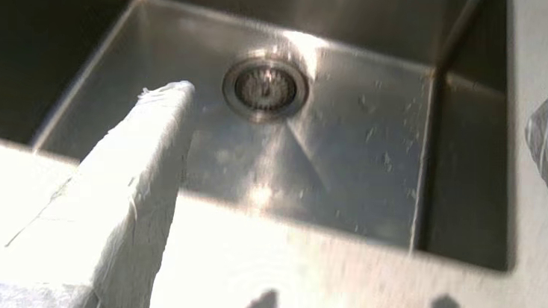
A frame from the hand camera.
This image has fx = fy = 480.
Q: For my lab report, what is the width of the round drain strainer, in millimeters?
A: 114
